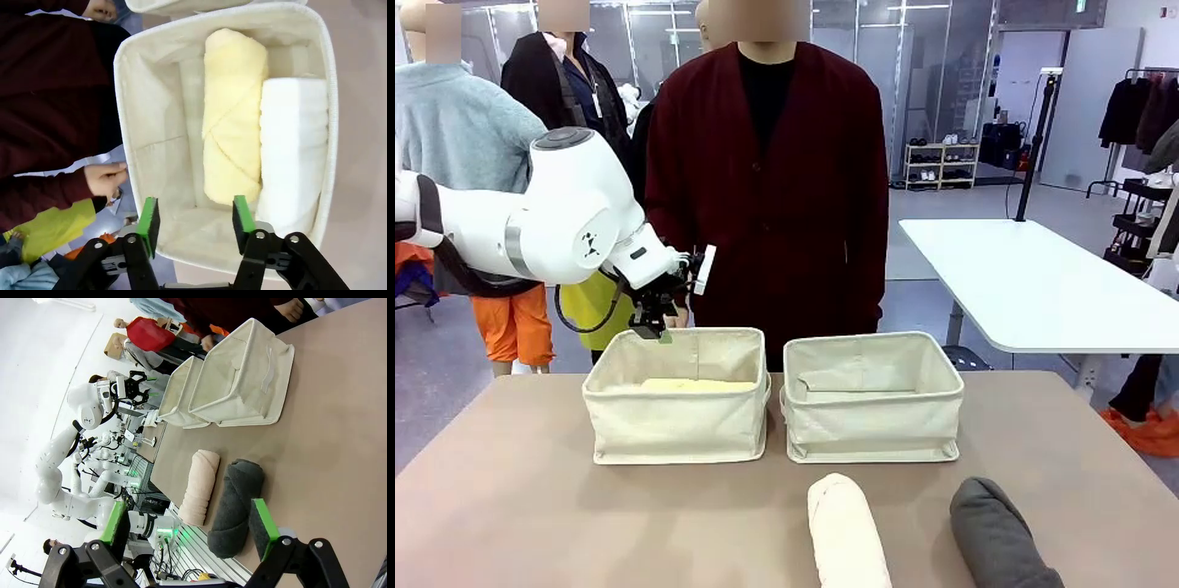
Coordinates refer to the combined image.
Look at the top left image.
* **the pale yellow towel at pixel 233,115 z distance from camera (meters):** 0.252
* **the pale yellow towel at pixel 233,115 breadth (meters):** 0.071
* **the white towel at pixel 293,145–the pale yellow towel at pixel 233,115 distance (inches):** 3.1
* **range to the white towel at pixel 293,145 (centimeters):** 21.0
